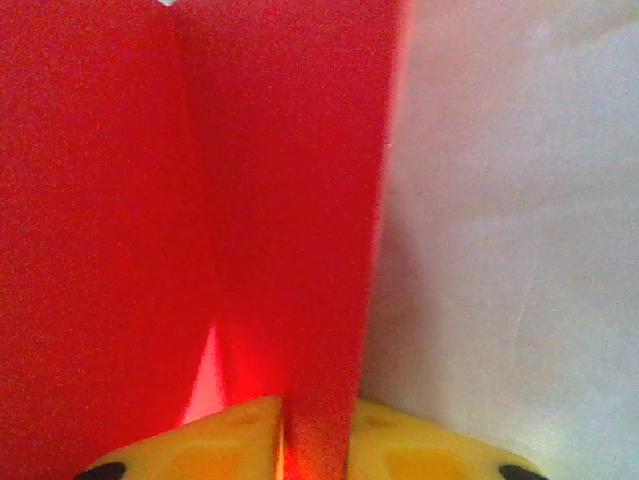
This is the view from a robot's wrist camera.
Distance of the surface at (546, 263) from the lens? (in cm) 6.1 cm
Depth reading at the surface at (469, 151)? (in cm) 6.5 cm
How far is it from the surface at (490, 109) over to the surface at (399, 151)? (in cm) 1.5 cm
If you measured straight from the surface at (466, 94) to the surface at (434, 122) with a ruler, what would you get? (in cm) 0.6 cm
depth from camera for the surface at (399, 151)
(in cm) 7.1 cm
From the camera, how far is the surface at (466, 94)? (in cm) 6.3 cm
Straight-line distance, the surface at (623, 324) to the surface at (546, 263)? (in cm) 1.2 cm
